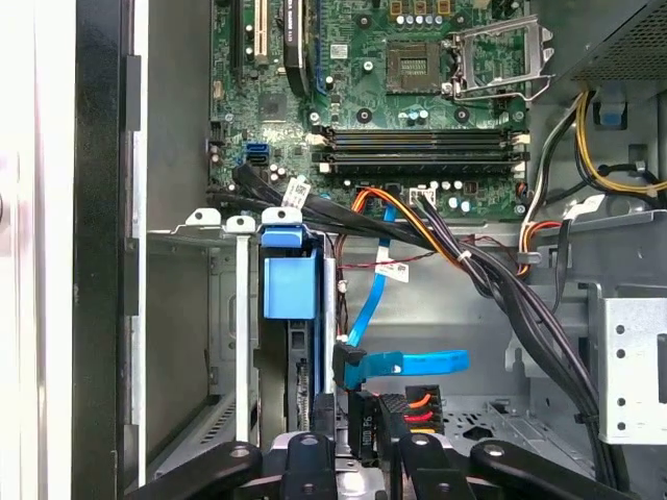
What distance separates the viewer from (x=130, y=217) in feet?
0.561

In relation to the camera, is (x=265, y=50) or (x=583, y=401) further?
(x=265, y=50)

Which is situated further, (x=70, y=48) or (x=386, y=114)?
(x=70, y=48)

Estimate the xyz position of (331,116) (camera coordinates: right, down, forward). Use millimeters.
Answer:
(1, -109, 325)

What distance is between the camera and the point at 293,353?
0.602 feet

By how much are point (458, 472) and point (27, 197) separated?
0.399 m

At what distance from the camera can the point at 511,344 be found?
0.274 metres

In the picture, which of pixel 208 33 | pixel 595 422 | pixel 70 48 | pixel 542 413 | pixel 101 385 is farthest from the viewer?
pixel 70 48

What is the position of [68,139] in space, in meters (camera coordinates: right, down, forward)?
(-0.224, -0.099, 0.350)

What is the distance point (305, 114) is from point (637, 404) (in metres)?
0.275

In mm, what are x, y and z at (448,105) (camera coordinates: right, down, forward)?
(92, -117, 323)

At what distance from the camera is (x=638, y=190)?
0.270 m

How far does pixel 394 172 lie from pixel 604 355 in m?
0.185

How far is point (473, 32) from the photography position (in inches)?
12.39

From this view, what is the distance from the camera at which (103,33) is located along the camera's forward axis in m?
0.166

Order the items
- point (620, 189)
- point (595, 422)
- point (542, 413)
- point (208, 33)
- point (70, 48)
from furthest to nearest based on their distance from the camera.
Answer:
point (70, 48), point (208, 33), point (542, 413), point (620, 189), point (595, 422)

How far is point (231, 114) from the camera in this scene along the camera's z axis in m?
0.326

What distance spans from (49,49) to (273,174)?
231 mm

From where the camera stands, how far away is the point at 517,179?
0.320 meters

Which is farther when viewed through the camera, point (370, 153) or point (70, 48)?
point (70, 48)

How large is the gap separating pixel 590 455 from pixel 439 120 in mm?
249

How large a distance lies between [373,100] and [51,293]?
313mm

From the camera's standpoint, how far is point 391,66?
32.4 centimetres
